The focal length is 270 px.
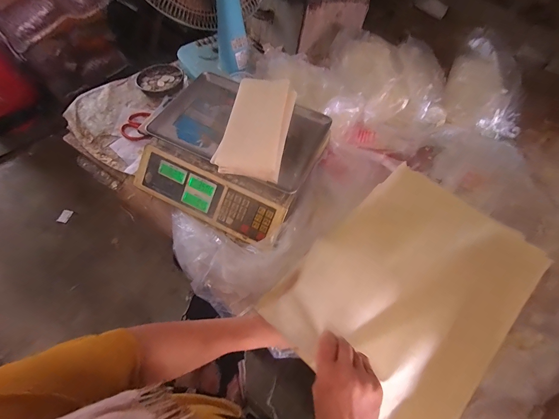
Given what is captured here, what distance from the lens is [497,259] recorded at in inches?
20.09

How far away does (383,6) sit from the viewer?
106.9 cm

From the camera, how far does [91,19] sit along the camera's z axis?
1.222m

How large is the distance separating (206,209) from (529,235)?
70.2cm

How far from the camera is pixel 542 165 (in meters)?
0.691

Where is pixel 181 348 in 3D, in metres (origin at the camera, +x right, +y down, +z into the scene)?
(-0.128, 0.182, 0.349)

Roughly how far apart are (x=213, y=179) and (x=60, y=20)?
124.7 centimetres

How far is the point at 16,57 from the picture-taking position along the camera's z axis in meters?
1.142

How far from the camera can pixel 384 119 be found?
68.5cm

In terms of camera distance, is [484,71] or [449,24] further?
[449,24]

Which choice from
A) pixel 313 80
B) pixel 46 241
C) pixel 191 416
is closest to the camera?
pixel 191 416

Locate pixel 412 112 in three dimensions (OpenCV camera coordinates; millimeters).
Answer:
(339, -247, 681)

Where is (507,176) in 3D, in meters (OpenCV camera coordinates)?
(0.531, -0.078, 0.620)

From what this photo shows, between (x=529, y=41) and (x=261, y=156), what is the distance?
3.587 feet

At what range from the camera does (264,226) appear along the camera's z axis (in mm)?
522

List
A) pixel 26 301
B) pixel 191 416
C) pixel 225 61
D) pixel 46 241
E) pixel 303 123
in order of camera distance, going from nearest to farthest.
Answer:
pixel 191 416 < pixel 303 123 < pixel 225 61 < pixel 26 301 < pixel 46 241

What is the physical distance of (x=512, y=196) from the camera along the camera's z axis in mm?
613

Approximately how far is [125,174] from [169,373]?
1.583ft

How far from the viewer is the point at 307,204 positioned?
558mm

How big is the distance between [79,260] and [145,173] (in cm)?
67.5

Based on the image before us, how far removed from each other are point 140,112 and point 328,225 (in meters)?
0.589

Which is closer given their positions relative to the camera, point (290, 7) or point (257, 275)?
point (257, 275)

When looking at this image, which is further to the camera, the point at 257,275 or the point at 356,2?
the point at 356,2
